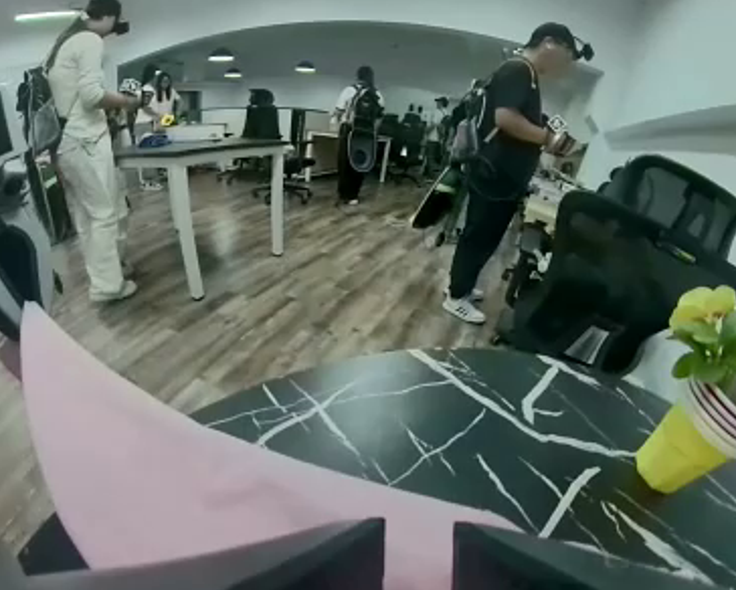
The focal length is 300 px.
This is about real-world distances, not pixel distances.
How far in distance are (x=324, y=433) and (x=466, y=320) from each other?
166.8 centimetres

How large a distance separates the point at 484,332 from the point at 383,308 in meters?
0.60

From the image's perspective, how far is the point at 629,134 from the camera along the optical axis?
1.90 meters

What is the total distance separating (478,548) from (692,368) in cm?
21.9

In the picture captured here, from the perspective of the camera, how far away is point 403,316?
1722 millimetres

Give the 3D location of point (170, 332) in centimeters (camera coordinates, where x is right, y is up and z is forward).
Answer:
(-97.5, -14.2, 142.3)

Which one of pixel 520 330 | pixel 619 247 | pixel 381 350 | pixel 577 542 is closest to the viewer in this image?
pixel 577 542

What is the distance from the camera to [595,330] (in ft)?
2.49

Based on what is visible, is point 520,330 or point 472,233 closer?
point 520,330

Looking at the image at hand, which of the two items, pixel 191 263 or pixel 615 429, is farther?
pixel 191 263

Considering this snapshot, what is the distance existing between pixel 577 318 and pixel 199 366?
145.1 centimetres

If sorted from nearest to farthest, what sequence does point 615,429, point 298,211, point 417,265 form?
point 615,429, point 417,265, point 298,211

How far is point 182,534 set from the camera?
12.7cm

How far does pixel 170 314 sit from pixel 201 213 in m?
1.86

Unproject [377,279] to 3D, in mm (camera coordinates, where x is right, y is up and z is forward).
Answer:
(60, 103, 2085)

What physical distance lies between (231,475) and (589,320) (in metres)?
0.96

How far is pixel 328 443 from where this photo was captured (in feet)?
0.62

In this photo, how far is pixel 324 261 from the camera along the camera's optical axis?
224.8cm

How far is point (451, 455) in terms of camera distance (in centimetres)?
18.4

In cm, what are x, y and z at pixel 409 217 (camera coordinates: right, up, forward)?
(45.9, 90.5, 356.2)

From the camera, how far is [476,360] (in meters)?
0.28

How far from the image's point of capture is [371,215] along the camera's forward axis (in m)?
3.43

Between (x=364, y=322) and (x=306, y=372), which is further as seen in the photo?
(x=364, y=322)
